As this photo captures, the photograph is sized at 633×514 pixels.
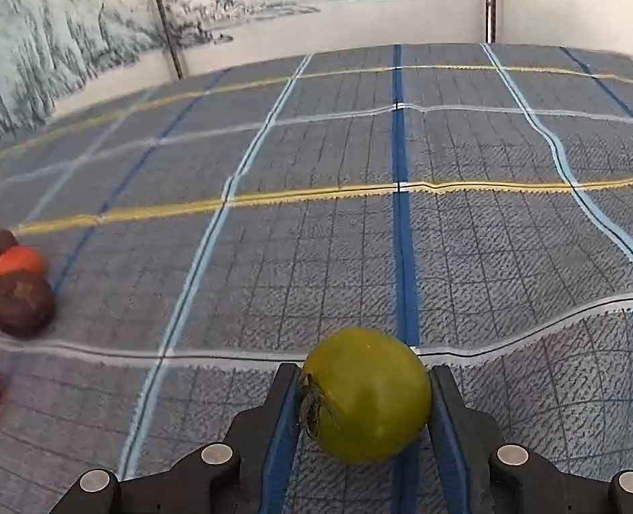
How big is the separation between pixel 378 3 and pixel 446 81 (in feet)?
0.857

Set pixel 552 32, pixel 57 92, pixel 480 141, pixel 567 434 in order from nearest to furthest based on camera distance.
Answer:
pixel 567 434 < pixel 480 141 < pixel 552 32 < pixel 57 92

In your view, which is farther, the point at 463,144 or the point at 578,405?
the point at 463,144

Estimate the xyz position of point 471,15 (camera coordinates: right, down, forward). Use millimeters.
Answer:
(210, -346, 489)

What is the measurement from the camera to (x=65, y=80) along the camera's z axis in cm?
61.0

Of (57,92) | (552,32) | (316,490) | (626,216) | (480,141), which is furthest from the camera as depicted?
(57,92)

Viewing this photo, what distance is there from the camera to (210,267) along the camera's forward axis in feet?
0.678

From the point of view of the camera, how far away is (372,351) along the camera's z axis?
0.106 meters

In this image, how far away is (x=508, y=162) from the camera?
0.750ft

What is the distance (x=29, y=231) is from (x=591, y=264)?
1.258 ft

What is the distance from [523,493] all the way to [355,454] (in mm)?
48

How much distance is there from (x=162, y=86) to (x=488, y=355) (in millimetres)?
516

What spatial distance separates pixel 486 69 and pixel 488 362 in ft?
1.073

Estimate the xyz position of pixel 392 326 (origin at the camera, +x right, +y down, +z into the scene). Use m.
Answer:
(0.030, 0.027, 0.160)

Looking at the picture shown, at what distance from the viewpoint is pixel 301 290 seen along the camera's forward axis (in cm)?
18.3

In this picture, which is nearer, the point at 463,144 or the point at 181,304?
the point at 181,304

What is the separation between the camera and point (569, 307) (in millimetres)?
133

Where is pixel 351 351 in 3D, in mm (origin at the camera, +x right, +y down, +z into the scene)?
(9, 25, 107)

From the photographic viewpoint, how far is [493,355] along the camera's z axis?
138mm

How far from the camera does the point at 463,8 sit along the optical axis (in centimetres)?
48.5

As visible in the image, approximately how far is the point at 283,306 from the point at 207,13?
1.836ft

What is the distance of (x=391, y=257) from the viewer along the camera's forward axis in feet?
0.616

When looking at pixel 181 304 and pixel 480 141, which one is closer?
pixel 181 304
